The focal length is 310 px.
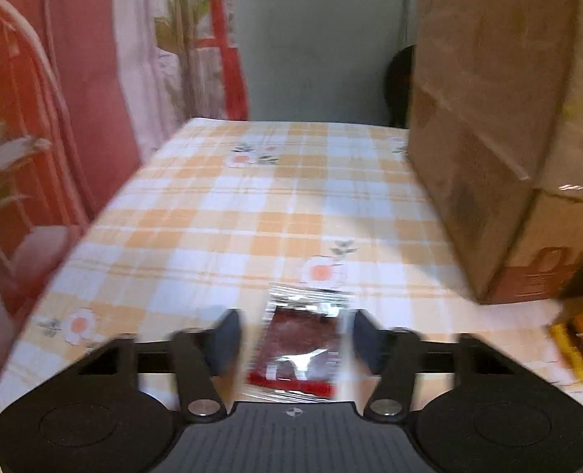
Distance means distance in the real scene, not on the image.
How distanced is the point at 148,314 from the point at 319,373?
110 mm

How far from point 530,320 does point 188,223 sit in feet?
0.872

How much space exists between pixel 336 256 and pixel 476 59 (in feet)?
0.527

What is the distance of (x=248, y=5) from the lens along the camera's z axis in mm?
798

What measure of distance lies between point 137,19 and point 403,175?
0.385 metres

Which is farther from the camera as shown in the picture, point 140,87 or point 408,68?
point 408,68

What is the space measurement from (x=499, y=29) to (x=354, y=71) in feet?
4.362

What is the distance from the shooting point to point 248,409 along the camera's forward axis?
59mm

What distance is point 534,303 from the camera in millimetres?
163

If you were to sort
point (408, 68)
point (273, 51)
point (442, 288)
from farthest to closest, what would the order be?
point (408, 68), point (273, 51), point (442, 288)

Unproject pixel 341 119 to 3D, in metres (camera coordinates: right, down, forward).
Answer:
(0.230, -0.543, 1.357)

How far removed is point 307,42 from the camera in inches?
40.32

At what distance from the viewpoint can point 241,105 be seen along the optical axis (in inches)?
26.18

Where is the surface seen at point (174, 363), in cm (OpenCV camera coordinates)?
(-3.3, 3.5, 7.7)

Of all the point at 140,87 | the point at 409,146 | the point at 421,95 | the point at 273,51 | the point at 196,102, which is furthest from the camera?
the point at 273,51

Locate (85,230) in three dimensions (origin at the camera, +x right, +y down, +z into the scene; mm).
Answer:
(-228, -8, 288)

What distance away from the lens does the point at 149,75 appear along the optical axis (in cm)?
36.0

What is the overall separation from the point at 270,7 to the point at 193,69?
0.640 metres

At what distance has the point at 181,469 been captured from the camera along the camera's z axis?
0.132 ft

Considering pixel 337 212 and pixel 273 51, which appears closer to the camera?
pixel 337 212

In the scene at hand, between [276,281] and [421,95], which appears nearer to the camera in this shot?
[276,281]

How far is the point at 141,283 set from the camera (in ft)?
0.642

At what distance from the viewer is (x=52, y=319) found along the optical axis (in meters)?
0.169
